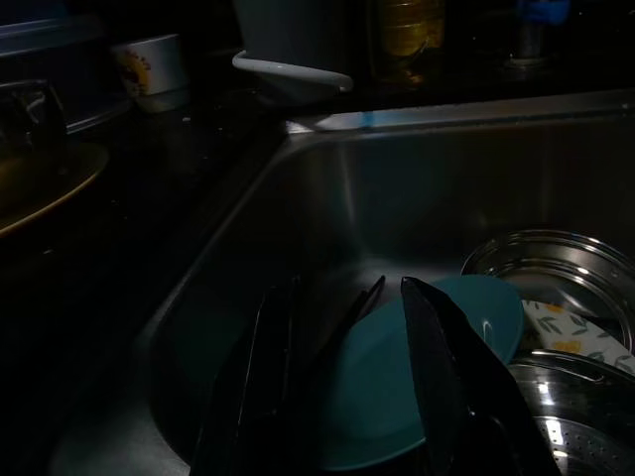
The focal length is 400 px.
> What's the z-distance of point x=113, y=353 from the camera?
Depth: 19.5 cm.
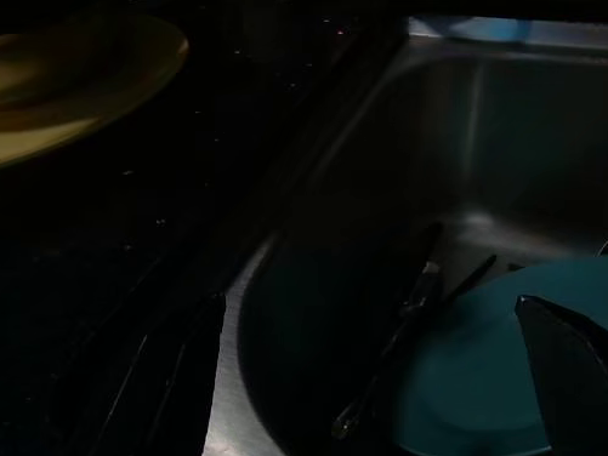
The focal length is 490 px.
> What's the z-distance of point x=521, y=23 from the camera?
Depth: 38.5 cm.
